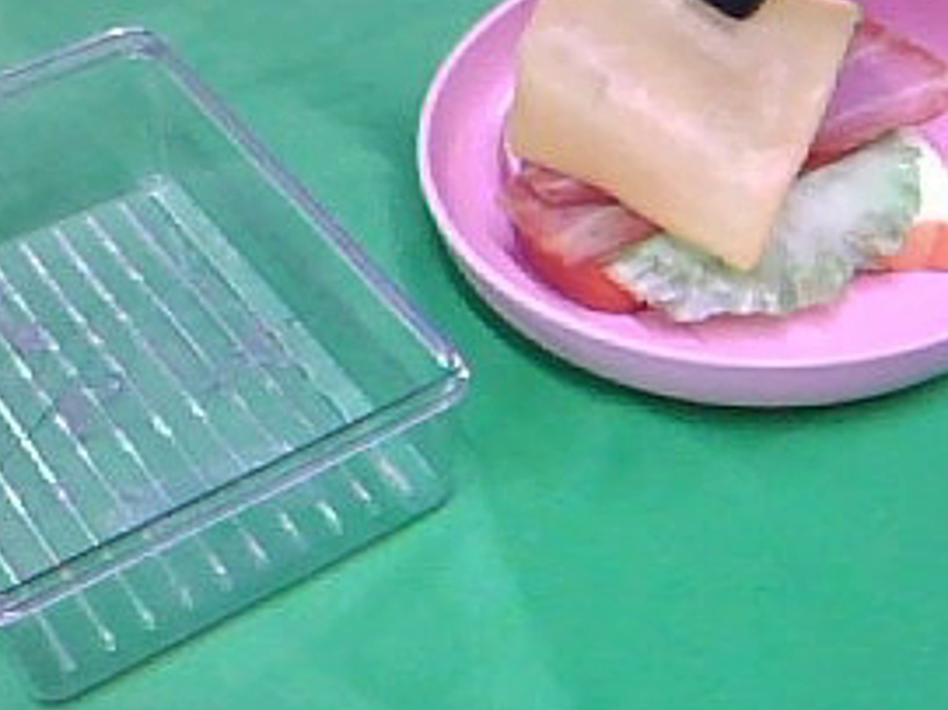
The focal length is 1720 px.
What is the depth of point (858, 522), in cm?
46.6
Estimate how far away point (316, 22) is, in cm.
61.9
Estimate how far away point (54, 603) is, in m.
0.40
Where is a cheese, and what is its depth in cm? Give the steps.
Position in the image: (676, 103)
Edges: (533, 17), (811, 142)
Span in pixels = sqrt((811 - 533)^2 + (142 - 17)^2) = 305 px
Physical span: about 8.5 cm
Distance = focal length * physical span / span in pixels = 1720 * 8.5 / 305 = 47.9 cm
